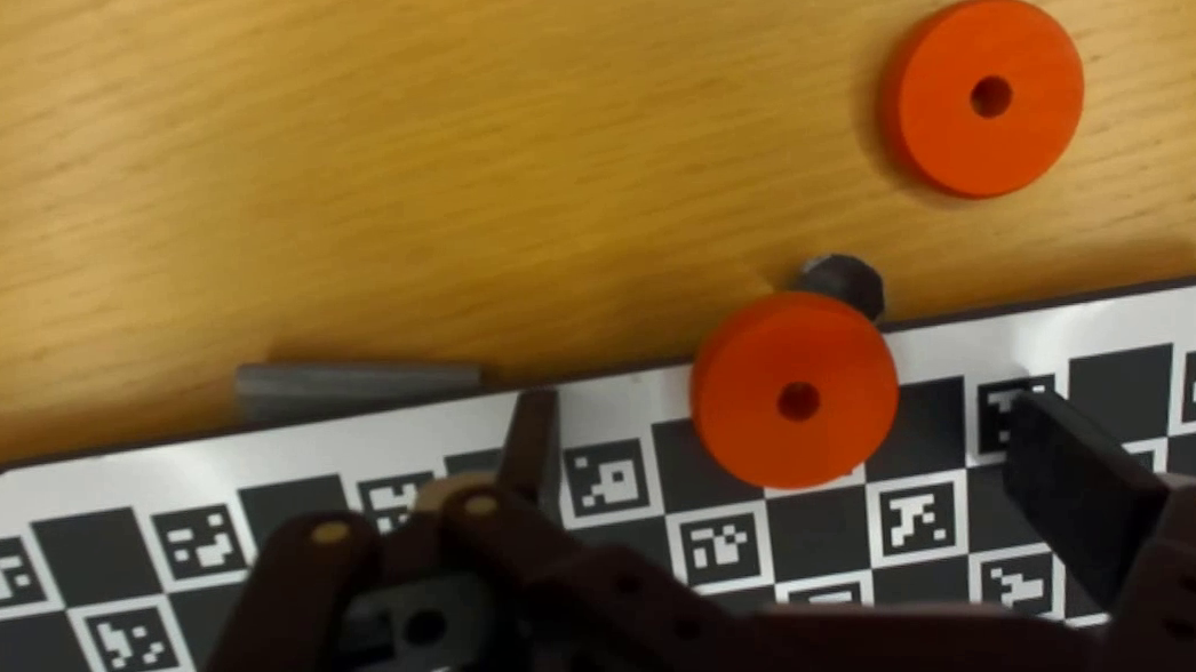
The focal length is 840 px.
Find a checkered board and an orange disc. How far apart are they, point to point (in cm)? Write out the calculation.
Checkered board: at (74, 558), depth ≈ 16.3 cm
Orange disc: at (985, 74), depth ≈ 15.8 cm
Offset in the image plane ≈ 19.8 cm
Depth offset = 16.3 − 15.8 = 0.5 cm
Total distance = √(offset in the image plane² + depth offset²) = √(19.8² + 0.5²) = 19.8 cm
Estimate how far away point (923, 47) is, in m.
0.157
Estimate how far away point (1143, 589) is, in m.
0.091
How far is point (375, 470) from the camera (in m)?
0.160
